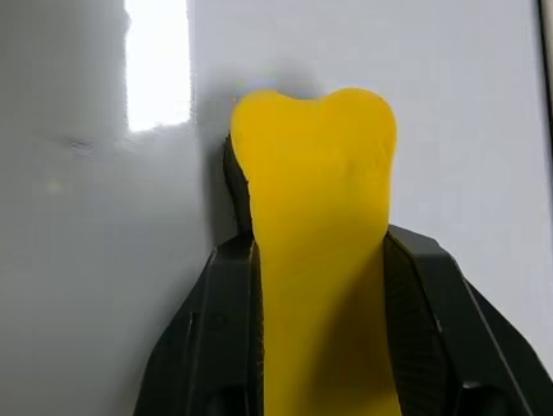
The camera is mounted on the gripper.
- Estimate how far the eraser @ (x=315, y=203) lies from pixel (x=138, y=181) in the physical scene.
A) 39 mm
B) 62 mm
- A
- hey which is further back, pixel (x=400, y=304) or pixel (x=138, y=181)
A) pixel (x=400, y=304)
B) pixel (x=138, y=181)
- B
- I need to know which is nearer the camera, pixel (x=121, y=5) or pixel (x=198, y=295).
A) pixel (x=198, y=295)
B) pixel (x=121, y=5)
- A
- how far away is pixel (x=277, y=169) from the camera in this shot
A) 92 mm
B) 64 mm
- A
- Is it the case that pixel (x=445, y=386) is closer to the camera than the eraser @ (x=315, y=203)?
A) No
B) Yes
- B
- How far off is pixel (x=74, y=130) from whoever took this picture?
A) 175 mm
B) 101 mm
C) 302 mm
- B
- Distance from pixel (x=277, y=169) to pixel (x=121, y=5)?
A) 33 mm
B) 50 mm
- B
